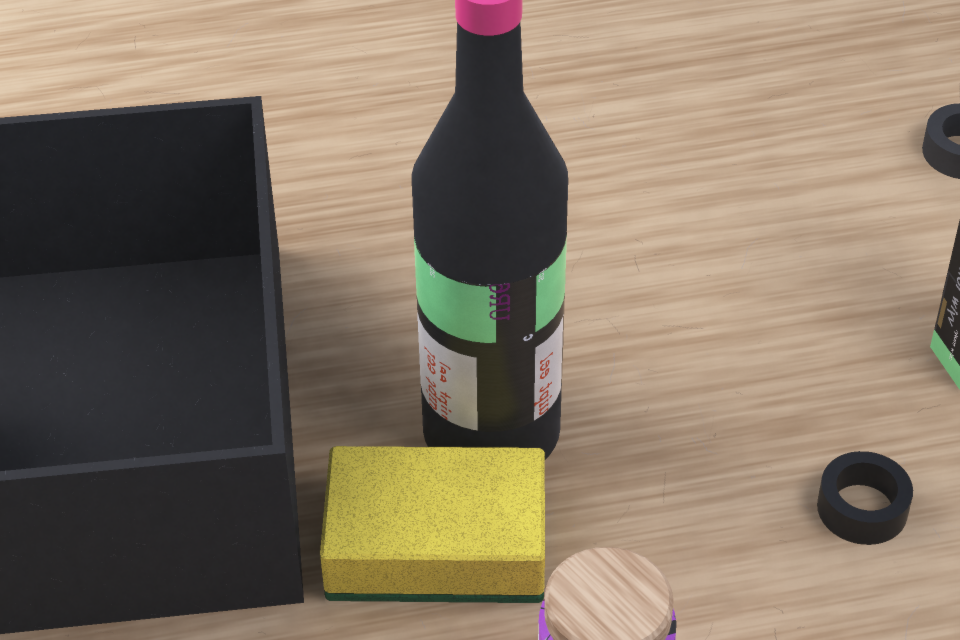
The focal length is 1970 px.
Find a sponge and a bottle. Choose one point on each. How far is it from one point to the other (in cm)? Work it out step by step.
Sponge: pixel (434, 524), depth ≈ 99.4 cm
Bottle: pixel (490, 250), depth ≈ 93.7 cm
Difference in the image plane ≈ 13.9 cm
Depth difference = 99.4 − 93.7 = 5.7 cm
Distance = √(difference in the image plane² + depth difference²) = √(13.9² + 5.7²) = 15.0 cm
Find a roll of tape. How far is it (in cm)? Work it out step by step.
Pixel: (858, 519)
Edge pixels: (820, 487), (909, 508)
Size in the image = √((909 − 820)² + (508 − 487)²) = 91 px
Real size ≈ 4.6 cm
Distance = focal length × real size ÷ size in the image = 1970 × 4.6 ÷ 91 = 99.6 cm
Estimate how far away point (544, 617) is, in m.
0.89
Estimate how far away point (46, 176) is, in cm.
111.6
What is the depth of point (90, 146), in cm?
110.4
